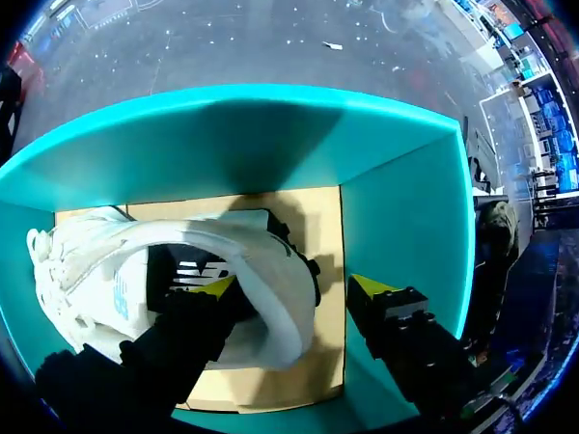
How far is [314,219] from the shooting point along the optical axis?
0.613ft

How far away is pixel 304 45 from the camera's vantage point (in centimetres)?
20.0

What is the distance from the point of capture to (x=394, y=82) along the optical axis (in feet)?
0.758

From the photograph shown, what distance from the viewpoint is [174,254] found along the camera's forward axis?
121 millimetres

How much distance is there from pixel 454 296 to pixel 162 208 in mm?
219

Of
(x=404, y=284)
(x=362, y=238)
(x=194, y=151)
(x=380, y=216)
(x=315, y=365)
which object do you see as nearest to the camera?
(x=194, y=151)

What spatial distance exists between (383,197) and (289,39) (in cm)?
24.2

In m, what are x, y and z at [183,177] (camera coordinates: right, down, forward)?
(-0.059, -0.021, 0.102)

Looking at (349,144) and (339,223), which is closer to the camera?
(349,144)

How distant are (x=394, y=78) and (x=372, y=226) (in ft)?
0.843

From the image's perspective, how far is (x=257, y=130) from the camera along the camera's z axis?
0.207 feet

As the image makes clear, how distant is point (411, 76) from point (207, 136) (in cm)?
37.1

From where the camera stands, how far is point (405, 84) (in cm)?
23.8

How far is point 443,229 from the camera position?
0.259ft

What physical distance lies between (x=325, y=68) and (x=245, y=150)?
0.213 meters

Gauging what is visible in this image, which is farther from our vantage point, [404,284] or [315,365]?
[315,365]

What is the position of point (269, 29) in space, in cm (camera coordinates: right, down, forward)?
(-2.9, -25.4, 19.0)

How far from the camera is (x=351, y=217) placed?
0.174 meters

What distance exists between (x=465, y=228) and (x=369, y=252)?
0.294ft

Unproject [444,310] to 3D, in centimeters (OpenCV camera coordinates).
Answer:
(8.0, 5.0, 7.5)

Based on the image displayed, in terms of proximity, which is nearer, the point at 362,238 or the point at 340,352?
the point at 362,238

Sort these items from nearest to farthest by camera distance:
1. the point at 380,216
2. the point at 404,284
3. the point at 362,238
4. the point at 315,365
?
the point at 404,284 < the point at 380,216 < the point at 362,238 < the point at 315,365

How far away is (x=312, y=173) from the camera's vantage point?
0.130 m
